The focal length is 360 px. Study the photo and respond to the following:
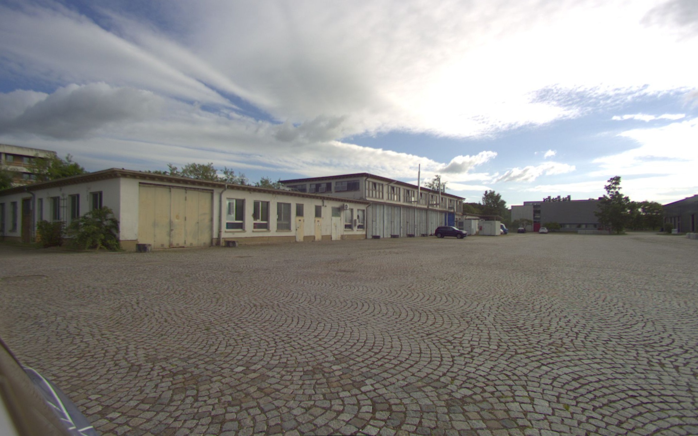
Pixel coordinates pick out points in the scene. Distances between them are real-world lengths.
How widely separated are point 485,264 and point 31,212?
1210 inches

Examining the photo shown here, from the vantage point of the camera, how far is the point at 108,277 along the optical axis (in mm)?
9978

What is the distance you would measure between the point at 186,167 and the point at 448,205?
55.8 meters

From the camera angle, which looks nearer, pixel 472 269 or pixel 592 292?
pixel 592 292

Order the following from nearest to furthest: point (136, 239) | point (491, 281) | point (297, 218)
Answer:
point (491, 281)
point (136, 239)
point (297, 218)

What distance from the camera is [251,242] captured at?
26873mm

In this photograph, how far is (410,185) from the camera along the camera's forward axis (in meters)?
51.5

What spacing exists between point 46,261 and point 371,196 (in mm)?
32403

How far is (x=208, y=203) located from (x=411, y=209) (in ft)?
114

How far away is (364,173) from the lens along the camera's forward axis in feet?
133

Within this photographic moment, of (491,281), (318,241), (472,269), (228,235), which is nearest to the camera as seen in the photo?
(491,281)

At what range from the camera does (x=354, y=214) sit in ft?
128

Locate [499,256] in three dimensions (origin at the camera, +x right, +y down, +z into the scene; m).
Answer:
(7.82, 1.93, 18.19)

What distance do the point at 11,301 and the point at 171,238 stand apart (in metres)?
15.3

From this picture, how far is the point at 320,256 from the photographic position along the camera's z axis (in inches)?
713

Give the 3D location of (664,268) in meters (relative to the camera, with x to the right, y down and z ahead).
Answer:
(11.84, 1.86, 13.41)

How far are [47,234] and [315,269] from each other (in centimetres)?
1860

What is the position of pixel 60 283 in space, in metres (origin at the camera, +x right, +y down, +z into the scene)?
(-7.00, 1.62, 8.97)

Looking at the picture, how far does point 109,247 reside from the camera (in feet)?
62.3

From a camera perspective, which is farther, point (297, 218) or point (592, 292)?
point (297, 218)

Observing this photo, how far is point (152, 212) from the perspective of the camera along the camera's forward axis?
2084cm

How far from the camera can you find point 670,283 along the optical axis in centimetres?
927

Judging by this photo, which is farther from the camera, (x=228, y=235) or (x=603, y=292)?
(x=228, y=235)
